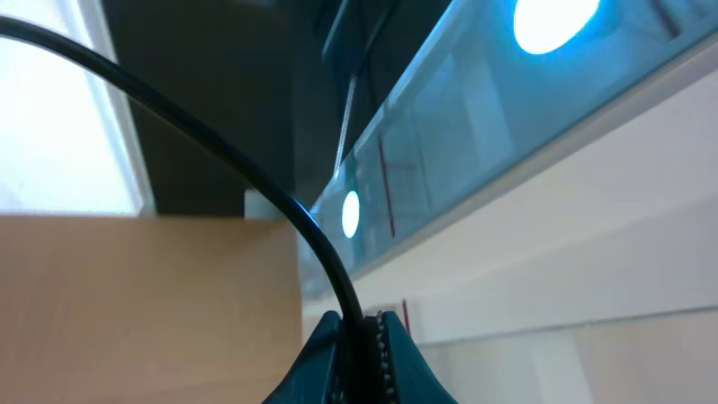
Question: Checking: how far is the spot at (33, 299) from my camera right now in millimetres? Reply in plain English.
Answer: Its depth is about 794 millimetres.

Question: How far into the scene is the spot at (562, 118), counting from the camera in millimetres? Reply in plain English.
Answer: Roughly 837 millimetres from the viewpoint.

Question: Tell me the distance between the camera and the spot at (237, 79). Give it in millimetres. Reply in plain English.
Answer: Its depth is about 630 millimetres.

